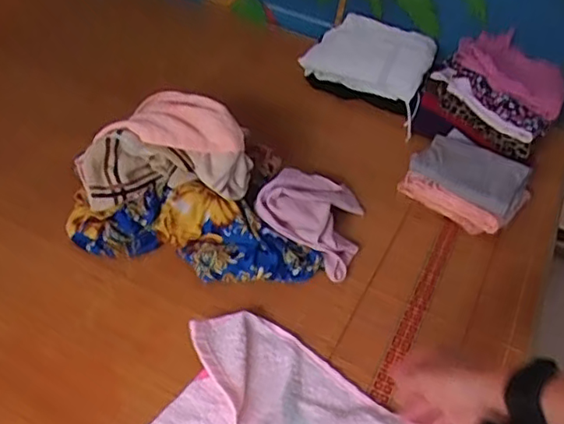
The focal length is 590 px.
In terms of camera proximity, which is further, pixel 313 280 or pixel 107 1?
pixel 107 1

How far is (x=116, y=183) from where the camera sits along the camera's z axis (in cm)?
88.0

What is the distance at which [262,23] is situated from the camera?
1.423 metres

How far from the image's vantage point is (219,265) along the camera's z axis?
2.872 ft

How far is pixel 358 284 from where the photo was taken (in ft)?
2.957

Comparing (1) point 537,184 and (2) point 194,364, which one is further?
(1) point 537,184

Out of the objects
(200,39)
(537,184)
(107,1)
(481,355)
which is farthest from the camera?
(107,1)

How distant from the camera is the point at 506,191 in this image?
3.385 feet

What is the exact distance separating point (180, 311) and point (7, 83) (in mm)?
669

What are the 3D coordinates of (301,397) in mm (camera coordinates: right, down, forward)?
(24, 234, 748)

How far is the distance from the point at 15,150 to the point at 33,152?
0.034 m

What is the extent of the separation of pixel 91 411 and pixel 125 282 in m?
0.196

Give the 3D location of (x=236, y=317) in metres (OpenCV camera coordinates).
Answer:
(-0.062, 0.144, 0.807)

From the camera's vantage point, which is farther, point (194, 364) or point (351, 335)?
point (351, 335)

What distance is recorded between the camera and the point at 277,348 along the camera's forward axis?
80.0 centimetres

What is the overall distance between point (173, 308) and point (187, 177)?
0.199 m

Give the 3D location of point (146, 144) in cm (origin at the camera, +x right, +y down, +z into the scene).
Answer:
(-20.4, -10.2, 89.1)

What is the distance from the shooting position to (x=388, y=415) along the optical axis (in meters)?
0.740

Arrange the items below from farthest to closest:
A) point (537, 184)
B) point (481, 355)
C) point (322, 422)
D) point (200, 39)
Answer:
point (200, 39), point (537, 184), point (481, 355), point (322, 422)

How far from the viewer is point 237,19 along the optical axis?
1399 mm

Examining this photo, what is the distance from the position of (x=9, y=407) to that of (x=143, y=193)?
353 millimetres

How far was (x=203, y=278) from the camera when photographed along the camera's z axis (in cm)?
86.7

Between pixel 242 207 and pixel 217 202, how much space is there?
4.4cm
